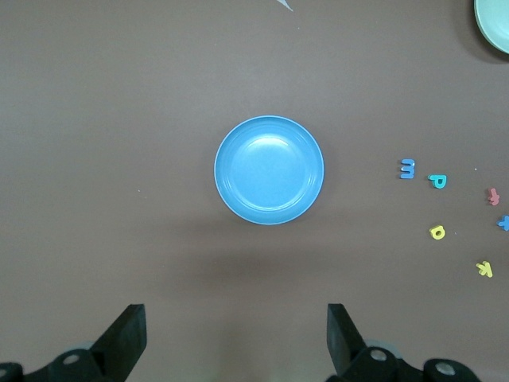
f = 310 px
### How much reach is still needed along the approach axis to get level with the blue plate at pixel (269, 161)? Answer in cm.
41.5 centimetres.

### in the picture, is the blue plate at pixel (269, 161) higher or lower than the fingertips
Higher.

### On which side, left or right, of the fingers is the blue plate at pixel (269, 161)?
Right.

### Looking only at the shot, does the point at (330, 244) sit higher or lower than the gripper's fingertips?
Higher.

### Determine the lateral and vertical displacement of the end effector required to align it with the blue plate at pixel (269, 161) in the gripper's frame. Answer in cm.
3.2 centimetres to the right, 8.8 centimetres up.

